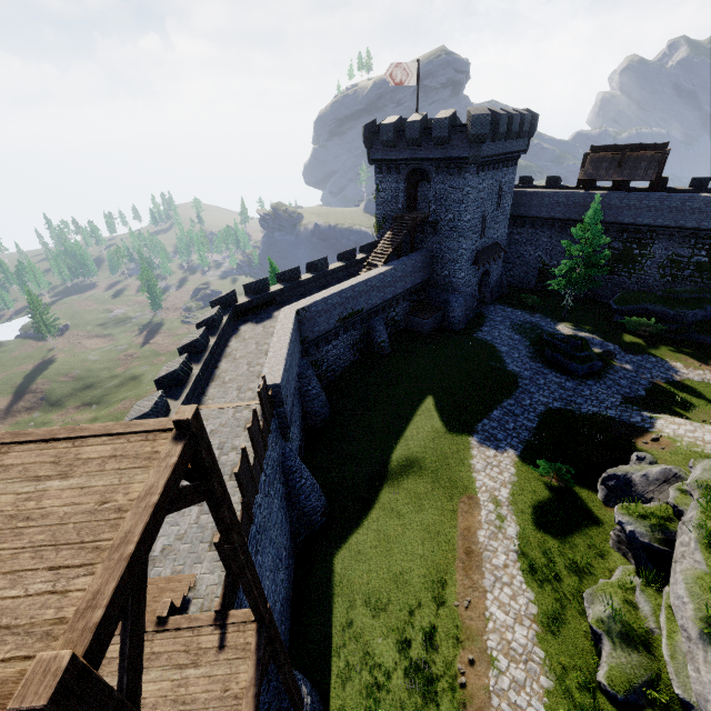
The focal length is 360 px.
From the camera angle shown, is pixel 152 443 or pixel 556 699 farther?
pixel 556 699

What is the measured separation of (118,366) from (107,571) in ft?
288

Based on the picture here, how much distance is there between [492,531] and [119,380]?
77.0 meters

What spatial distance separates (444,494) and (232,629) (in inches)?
524

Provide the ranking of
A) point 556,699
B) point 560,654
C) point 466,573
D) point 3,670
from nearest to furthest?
point 3,670 < point 556,699 < point 560,654 < point 466,573

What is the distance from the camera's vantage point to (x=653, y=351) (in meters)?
28.3

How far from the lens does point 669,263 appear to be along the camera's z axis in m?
33.1

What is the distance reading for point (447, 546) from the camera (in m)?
16.6

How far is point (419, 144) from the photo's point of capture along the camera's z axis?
28.9 metres

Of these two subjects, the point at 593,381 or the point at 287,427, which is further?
the point at 593,381

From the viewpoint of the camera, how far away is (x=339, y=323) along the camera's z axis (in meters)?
26.1

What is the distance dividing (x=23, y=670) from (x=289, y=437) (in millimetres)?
16898

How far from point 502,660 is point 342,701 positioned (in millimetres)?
5762

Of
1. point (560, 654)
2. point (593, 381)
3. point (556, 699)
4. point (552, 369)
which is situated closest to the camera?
point (556, 699)

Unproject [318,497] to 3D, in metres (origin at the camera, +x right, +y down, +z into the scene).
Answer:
(-1.96, 7.45, 18.70)

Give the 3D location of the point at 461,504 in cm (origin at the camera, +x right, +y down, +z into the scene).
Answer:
(540, 760, 1808)

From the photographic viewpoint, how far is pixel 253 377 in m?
18.0

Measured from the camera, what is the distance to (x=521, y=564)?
581 inches

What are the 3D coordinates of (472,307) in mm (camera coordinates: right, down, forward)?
(11735, -4839, 35594)

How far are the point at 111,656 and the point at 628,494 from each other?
19.4 m

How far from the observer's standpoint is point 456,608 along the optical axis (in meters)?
14.2

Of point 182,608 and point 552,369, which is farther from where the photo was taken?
point 552,369

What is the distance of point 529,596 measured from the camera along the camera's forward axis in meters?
13.8
